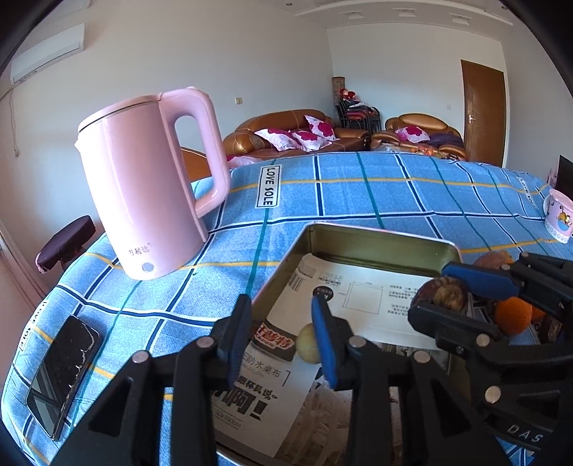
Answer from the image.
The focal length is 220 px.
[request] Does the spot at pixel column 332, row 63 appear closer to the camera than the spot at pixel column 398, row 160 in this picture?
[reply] No
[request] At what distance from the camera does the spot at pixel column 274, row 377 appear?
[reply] 13.2 cm
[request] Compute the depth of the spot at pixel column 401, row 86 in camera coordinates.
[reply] 268.6 cm
